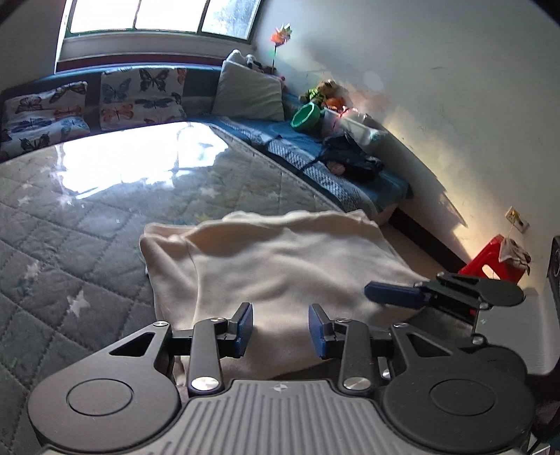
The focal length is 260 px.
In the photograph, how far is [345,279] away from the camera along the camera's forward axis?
0.757 feet

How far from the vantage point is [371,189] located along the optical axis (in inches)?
54.00

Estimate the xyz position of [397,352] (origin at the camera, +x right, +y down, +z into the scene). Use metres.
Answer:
(0.039, 0.036, 0.076)

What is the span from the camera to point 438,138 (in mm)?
1481

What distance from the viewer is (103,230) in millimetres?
224

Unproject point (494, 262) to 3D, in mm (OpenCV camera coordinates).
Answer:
(1150, 93, 1052)

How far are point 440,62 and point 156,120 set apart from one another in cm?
202.9

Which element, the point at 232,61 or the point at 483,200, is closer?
the point at 483,200

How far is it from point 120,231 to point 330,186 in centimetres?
120.9

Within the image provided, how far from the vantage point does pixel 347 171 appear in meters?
1.402

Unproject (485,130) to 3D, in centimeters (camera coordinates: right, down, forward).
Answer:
(136.4, -77.5, 120.8)

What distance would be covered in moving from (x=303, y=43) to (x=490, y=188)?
2097 millimetres

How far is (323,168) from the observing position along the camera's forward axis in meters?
1.403

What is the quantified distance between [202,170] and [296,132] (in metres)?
1.639

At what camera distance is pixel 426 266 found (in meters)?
1.655

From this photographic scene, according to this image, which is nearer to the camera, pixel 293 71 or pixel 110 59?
pixel 110 59

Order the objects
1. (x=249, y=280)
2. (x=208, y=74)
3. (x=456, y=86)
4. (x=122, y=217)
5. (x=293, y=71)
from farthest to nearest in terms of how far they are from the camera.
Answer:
(x=293, y=71) > (x=208, y=74) > (x=456, y=86) > (x=122, y=217) > (x=249, y=280)

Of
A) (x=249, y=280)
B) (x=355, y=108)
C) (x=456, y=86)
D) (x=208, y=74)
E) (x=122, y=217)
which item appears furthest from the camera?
(x=355, y=108)

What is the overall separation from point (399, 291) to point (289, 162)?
1.392 metres

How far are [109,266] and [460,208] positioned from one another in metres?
1.954

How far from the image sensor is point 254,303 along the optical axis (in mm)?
186

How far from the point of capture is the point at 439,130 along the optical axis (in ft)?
4.747

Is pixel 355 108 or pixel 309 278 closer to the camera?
pixel 309 278
